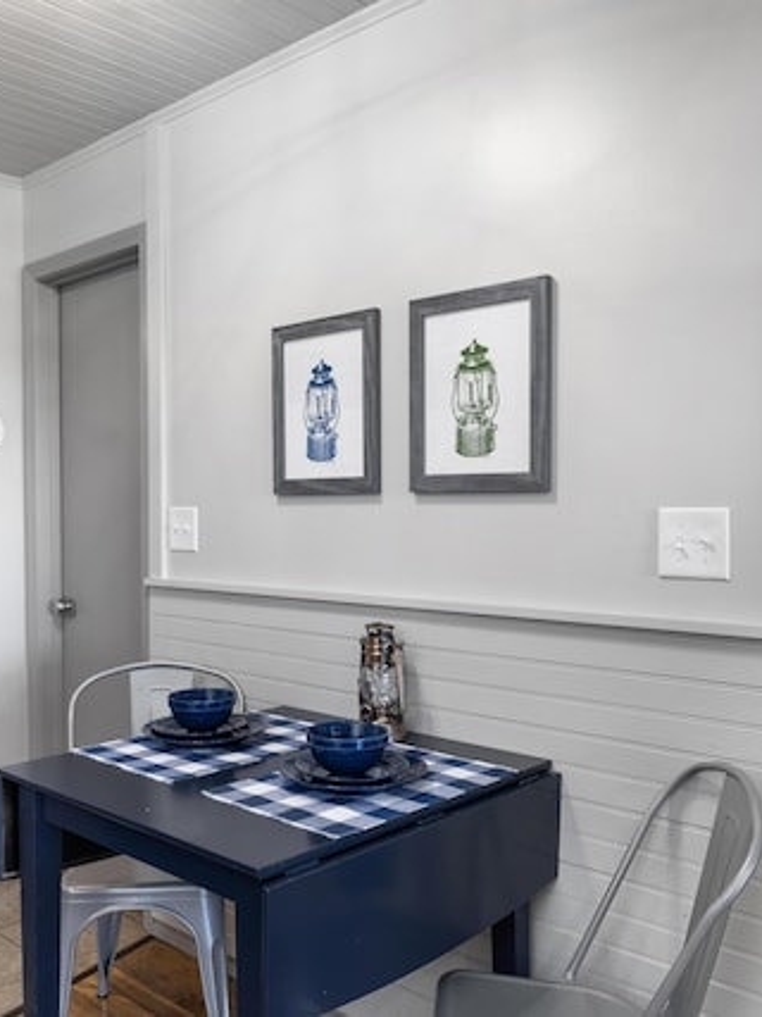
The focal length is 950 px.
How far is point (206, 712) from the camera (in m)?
2.053
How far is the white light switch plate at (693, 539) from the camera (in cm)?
170.9
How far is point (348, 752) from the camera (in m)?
1.703
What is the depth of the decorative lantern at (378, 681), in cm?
209.8
